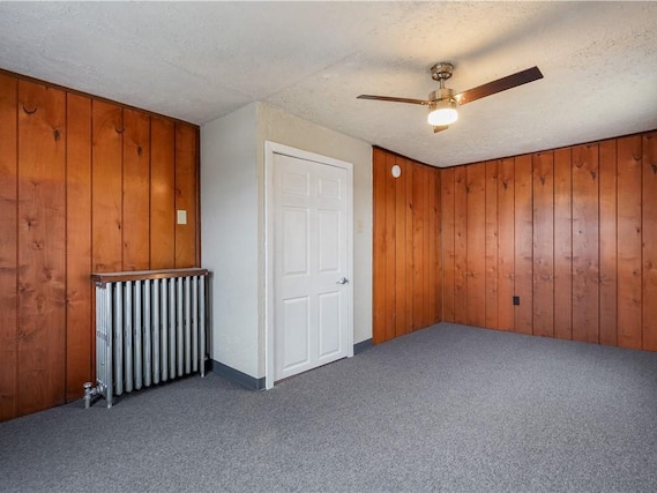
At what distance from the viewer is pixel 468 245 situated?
496 cm

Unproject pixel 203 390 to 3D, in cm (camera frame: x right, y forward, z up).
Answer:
(-100, 282, -116)

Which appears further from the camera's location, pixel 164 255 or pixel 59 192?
pixel 164 255

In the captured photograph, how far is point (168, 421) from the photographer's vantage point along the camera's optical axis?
2331 mm

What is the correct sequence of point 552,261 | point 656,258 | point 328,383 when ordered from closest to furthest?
point 328,383 < point 656,258 < point 552,261

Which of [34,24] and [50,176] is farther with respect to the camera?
[50,176]

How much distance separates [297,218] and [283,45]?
1.46 m

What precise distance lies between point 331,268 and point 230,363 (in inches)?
49.6

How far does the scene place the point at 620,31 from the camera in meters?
1.85

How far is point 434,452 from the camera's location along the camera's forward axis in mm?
1955

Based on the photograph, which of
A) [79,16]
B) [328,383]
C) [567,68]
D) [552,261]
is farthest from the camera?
[552,261]

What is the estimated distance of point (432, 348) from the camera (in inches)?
153

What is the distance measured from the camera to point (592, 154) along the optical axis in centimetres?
391

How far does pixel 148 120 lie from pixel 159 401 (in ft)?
7.51

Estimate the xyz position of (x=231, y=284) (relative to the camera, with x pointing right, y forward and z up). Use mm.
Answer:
(-839, 3033, -331)

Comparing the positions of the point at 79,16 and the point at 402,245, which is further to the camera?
the point at 402,245

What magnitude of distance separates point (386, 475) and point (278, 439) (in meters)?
0.69

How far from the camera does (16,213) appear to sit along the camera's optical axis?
2387 mm

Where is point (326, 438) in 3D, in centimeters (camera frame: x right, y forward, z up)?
(-1, 212, -117)

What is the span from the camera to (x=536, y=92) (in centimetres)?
258

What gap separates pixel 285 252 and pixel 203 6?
1851mm

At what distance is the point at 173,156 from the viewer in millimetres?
3194

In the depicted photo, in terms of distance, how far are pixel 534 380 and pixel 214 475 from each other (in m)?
2.59
